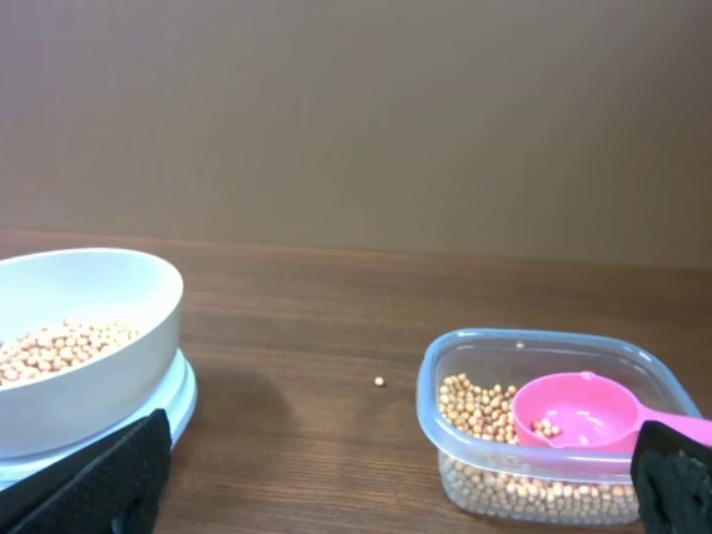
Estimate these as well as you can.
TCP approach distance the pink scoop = 7 inches
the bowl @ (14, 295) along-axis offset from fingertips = 9 inches
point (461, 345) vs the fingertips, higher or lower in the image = higher
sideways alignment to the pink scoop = 5 inches right
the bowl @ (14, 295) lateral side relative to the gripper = left
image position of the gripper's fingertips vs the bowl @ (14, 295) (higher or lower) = lower
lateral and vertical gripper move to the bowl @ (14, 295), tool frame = 11 inches left, then 4 inches down
